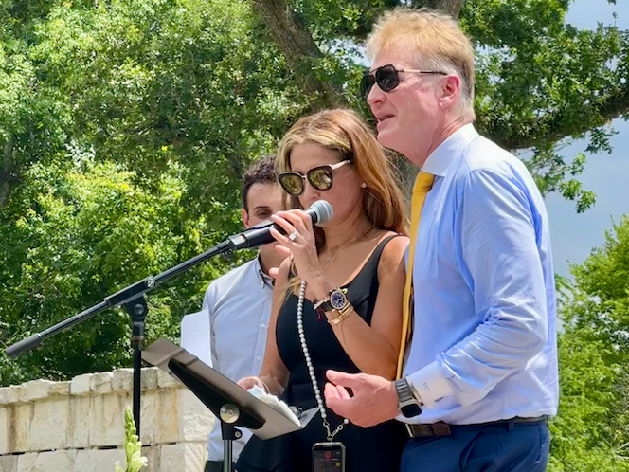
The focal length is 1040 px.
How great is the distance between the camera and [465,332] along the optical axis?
2119mm

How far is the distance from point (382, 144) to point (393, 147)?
0.05 metres

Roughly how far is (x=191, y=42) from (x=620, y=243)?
22837 mm

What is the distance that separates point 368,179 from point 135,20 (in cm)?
1149

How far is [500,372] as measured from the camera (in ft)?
6.62

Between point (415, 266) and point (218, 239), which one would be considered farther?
point (218, 239)

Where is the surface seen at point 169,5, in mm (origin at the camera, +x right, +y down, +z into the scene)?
(-1938, -3074, 13823)

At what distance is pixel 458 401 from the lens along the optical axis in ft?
6.72

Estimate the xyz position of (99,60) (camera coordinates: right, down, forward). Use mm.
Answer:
(-2744, -2248, 13274)

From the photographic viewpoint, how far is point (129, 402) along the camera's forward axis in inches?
261

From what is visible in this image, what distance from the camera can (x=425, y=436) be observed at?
7.19ft

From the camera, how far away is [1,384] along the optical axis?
1500 centimetres

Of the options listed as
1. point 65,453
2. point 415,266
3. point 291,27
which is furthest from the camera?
point 291,27

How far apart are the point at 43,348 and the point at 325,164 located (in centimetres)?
1361

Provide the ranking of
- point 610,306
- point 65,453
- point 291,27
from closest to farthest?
point 65,453 < point 291,27 < point 610,306

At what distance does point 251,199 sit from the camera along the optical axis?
12.5ft

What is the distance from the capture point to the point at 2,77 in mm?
17024

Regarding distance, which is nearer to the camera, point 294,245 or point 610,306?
point 294,245

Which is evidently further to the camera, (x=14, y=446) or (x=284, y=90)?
(x=284, y=90)

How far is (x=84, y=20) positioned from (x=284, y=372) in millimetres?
16673

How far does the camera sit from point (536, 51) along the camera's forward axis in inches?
483

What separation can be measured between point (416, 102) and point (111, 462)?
4.94m

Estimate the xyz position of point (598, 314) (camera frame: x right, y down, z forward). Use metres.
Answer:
(8.90, 2.45, 32.54)
